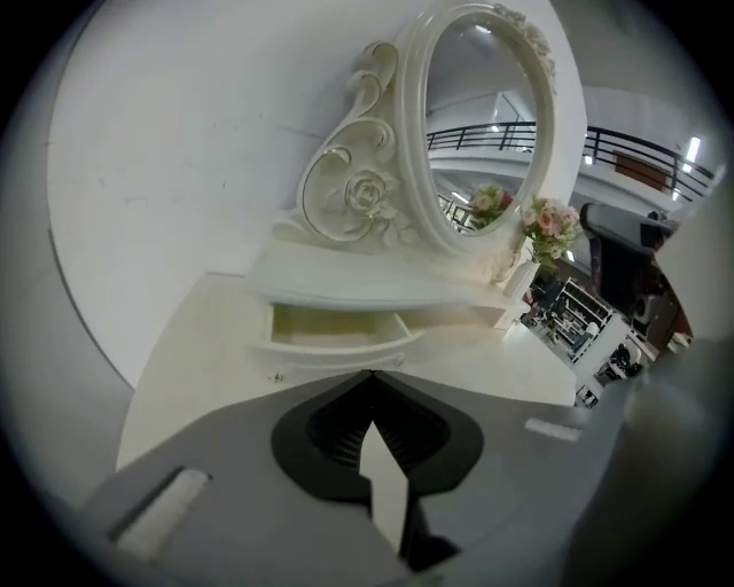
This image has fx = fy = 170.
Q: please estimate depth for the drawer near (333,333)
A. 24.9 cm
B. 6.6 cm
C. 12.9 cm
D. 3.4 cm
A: A.
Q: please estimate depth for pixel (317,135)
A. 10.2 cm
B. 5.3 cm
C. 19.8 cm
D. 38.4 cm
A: C.
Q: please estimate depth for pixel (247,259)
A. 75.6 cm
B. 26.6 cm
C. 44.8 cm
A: B.
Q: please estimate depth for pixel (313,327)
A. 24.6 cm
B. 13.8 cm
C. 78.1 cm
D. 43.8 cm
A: A.
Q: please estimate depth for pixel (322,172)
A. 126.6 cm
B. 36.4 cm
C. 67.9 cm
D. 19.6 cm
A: D.
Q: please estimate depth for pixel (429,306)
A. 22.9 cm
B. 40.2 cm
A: A.
